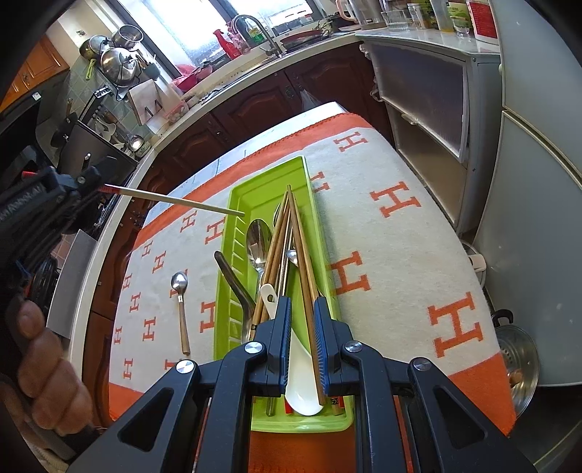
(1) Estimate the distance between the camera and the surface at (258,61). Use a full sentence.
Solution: The z-distance from the camera to the surface at (258,61) is 100 centimeters.
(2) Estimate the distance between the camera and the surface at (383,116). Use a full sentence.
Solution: The z-distance from the camera to the surface at (383,116) is 92 centimeters.
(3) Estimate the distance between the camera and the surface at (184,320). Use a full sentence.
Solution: The z-distance from the camera to the surface at (184,320) is 28 centimeters.
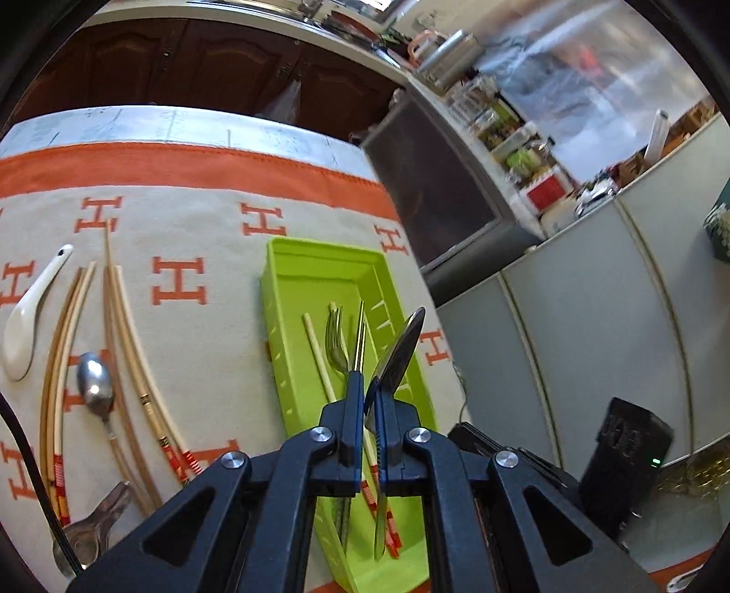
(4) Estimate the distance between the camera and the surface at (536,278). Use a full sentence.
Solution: The z-distance from the camera to the surface at (536,278) is 52 centimeters.
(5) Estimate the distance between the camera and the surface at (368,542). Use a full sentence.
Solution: The z-distance from the camera to the surface at (368,542) is 18 centimeters.
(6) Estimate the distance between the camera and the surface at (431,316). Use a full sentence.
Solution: The z-distance from the camera to the surface at (431,316) is 35 centimeters.
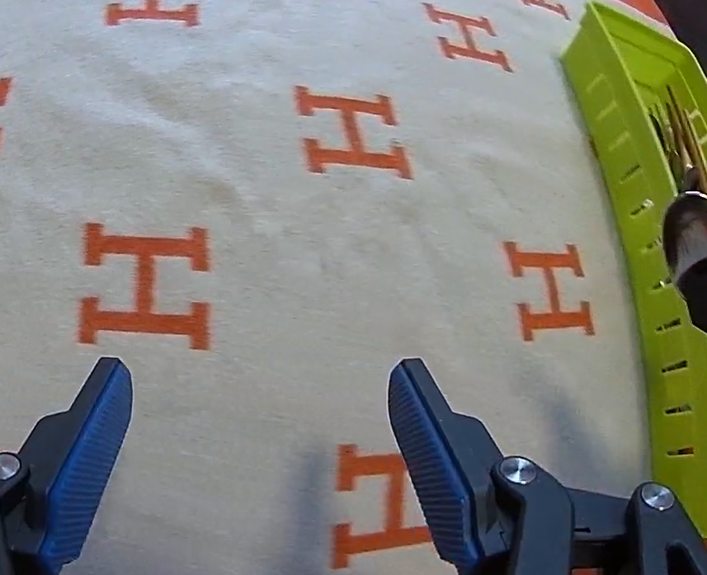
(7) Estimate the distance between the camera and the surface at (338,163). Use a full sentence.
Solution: The z-distance from the camera to the surface at (338,163) is 21 centimeters.
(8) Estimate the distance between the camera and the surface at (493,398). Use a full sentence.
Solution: The z-distance from the camera to the surface at (493,398) is 20 centimeters.
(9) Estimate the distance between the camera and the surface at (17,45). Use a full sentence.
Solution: The z-distance from the camera to the surface at (17,45) is 18 centimeters.
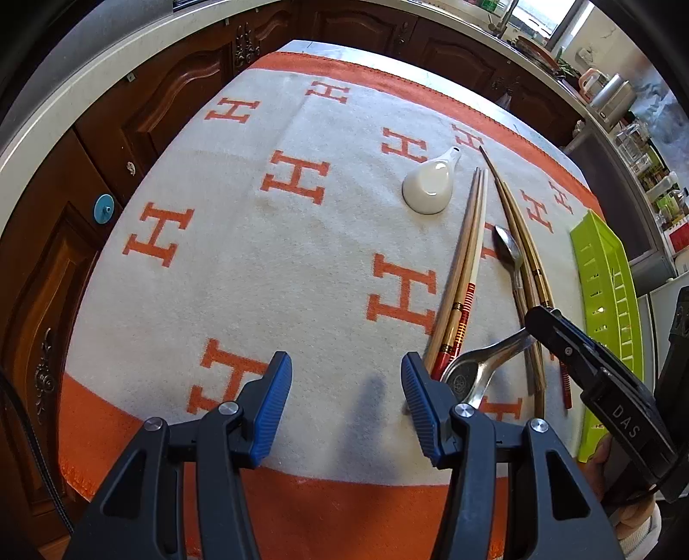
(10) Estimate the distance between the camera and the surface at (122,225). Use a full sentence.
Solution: The z-distance from the camera to the surface at (122,225) is 14 centimeters.
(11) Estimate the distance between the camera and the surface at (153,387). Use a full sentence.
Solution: The z-distance from the camera to the surface at (153,387) is 12 centimeters.
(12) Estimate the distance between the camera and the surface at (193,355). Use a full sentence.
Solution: The z-distance from the camera to the surface at (193,355) is 13 centimeters.
